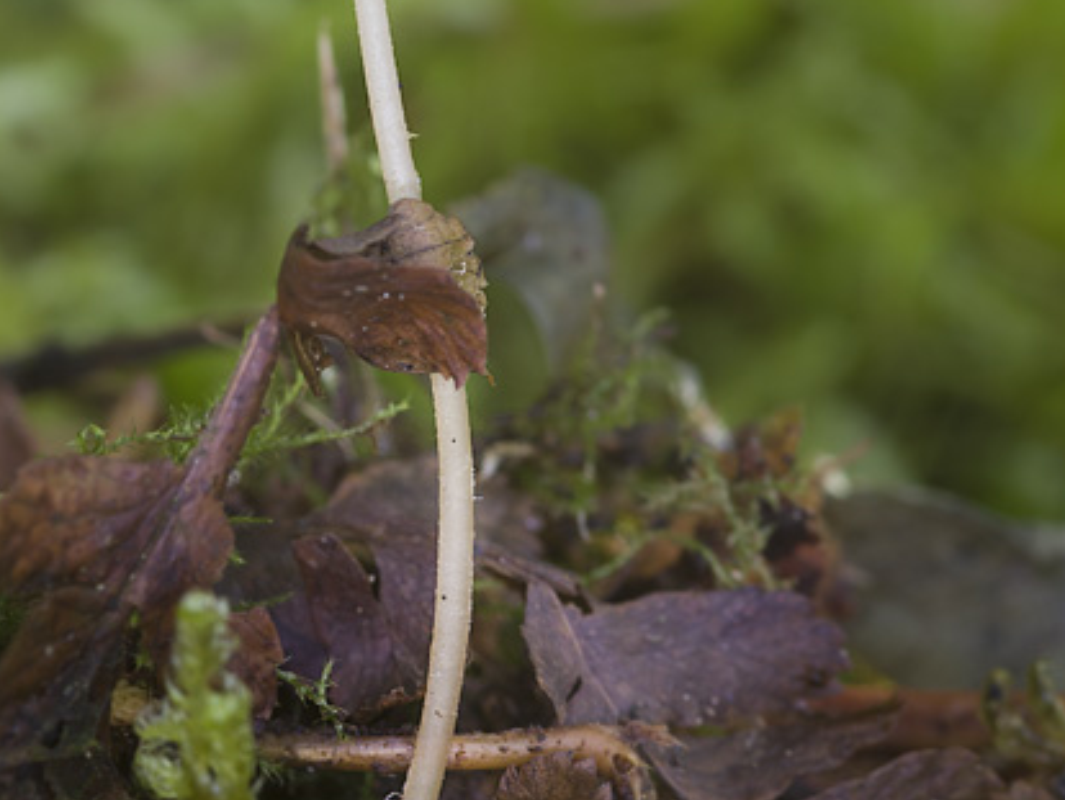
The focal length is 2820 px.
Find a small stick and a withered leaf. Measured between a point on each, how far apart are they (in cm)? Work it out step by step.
Small stick: at (464, 747), depth ≈ 9.6 cm
Withered leaf: at (88, 590), depth ≈ 9.3 cm
Offset in the image plane ≈ 1.4 cm
Depth offset = 9.6 - 9.3 = 0.3 cm
Straight-line distance = √(offset in the image plane² + depth offset²) = √(1.4² + 0.3²) = 1.4 cm
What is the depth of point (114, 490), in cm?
9.3
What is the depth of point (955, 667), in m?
0.118
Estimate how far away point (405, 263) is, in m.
0.092
